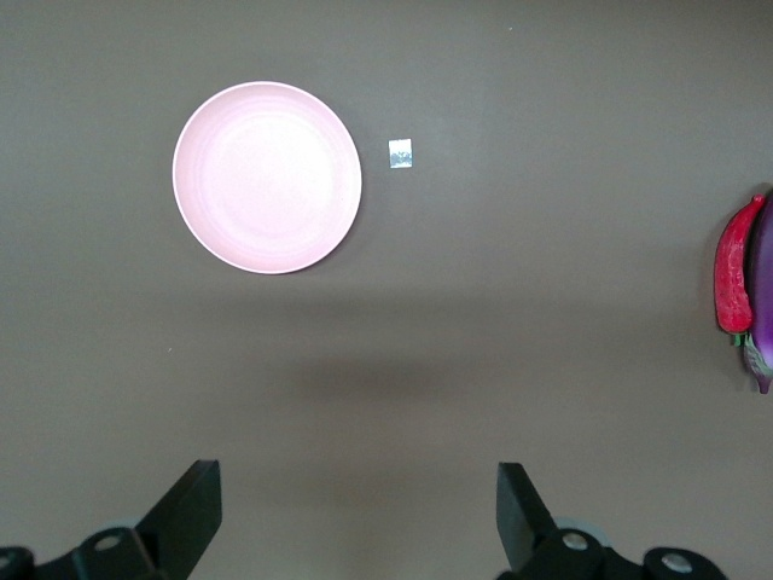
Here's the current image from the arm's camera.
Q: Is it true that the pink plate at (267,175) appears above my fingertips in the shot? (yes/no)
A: Yes
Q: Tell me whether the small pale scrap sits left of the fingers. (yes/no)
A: No
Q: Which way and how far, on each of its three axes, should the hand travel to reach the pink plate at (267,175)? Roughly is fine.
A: Left: 124 mm / up: 161 mm / forward: 360 mm
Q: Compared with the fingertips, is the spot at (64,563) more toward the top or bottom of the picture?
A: Bottom
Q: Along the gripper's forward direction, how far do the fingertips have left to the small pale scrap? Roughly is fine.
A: 368 mm
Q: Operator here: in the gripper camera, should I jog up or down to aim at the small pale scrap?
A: Up
